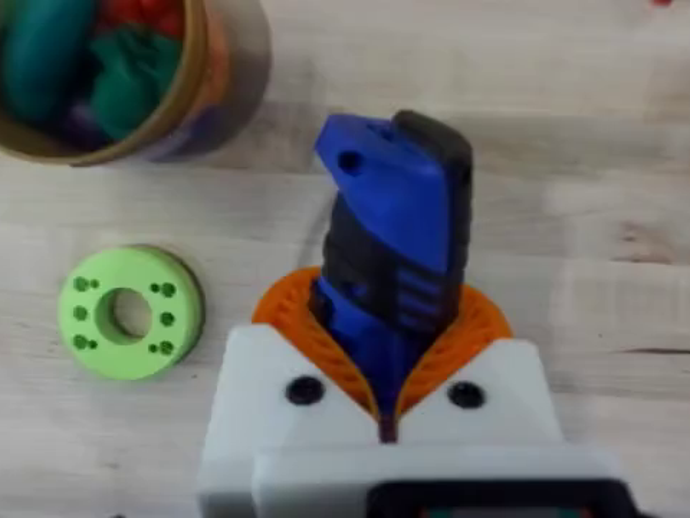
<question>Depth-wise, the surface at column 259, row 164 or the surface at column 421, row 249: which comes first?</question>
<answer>The surface at column 421, row 249, I think.</answer>
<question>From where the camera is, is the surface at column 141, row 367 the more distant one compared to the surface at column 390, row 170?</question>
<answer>yes</answer>
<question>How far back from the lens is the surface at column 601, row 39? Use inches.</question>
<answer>Depth: 12.9 inches.</answer>
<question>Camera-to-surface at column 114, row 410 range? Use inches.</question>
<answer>I'd say 14.9 inches.</answer>
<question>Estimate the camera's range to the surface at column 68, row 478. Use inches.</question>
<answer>Estimated at 15.2 inches.</answer>
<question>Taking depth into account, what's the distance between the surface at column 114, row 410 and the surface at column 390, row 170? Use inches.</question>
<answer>12.4 inches or so.</answer>
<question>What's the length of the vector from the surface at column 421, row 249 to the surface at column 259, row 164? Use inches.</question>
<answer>Roughly 8.6 inches.</answer>
